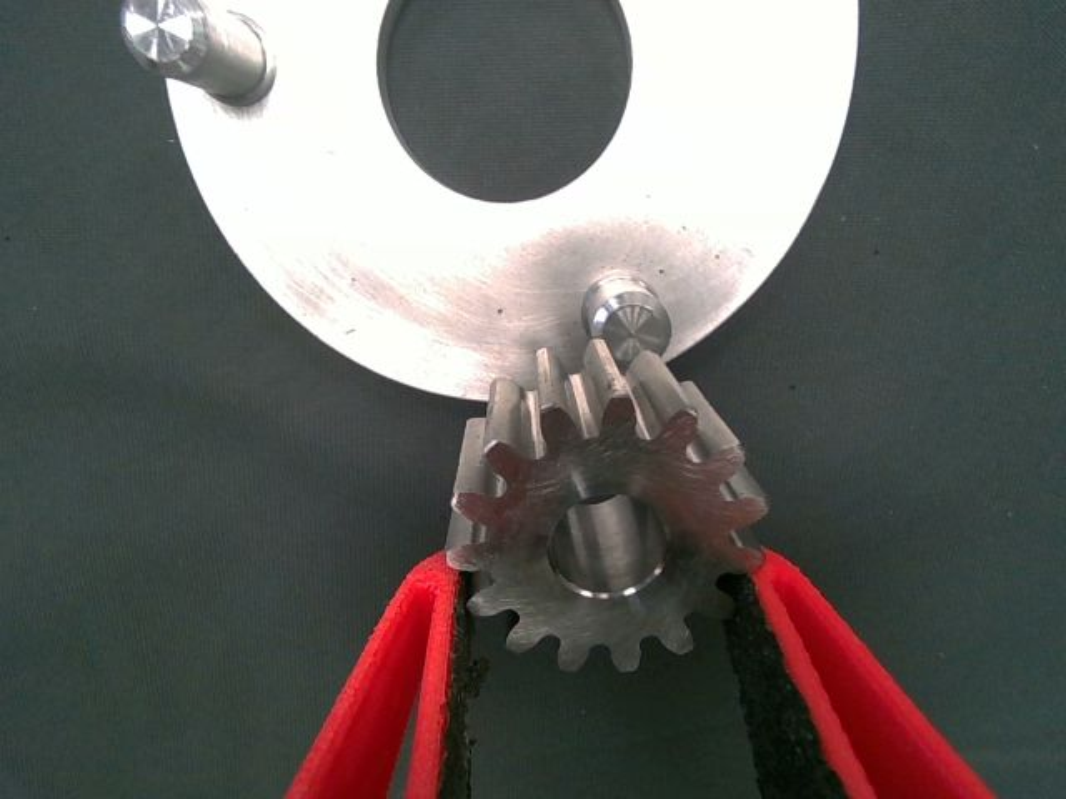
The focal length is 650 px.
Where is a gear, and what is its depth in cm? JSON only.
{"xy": [627, 536], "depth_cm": 8.9}
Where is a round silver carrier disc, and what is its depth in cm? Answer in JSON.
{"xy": [430, 283], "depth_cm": 14.2}
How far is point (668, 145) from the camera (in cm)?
13.1
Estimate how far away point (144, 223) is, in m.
0.143
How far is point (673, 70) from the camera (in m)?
0.128
